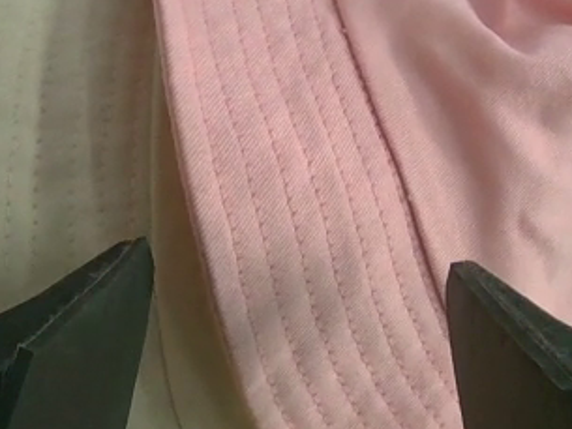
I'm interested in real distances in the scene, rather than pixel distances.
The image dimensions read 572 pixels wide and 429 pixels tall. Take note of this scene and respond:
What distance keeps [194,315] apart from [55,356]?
0.259 feet

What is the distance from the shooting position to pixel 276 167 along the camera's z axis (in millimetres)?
166

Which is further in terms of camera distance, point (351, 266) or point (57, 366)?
point (351, 266)

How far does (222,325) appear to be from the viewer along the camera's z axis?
163 mm

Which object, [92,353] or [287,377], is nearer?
[92,353]

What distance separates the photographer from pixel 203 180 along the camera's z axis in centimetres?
15.9

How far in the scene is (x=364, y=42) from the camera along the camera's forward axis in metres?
0.18

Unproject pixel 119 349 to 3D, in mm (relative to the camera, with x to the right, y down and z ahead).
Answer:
(-29, 23, 128)

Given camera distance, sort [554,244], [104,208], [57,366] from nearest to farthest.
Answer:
[57,366], [104,208], [554,244]

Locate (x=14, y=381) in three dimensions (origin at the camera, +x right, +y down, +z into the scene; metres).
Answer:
(-0.030, 0.019, 0.083)

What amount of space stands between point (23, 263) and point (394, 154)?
0.09 meters

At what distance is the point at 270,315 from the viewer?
166 millimetres

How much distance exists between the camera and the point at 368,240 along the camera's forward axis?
0.563 ft

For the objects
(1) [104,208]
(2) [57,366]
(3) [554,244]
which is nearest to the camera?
(2) [57,366]

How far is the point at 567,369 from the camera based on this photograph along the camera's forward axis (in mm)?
88

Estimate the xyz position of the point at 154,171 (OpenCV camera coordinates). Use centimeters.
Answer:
(-3.0, -1.0, 16.7)

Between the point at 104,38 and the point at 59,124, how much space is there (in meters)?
0.03

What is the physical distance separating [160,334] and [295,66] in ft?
0.23

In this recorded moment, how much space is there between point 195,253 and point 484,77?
0.265 feet

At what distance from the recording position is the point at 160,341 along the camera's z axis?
17.3cm

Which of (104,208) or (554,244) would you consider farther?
(554,244)

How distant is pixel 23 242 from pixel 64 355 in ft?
0.21

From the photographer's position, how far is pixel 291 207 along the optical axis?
0.17 metres
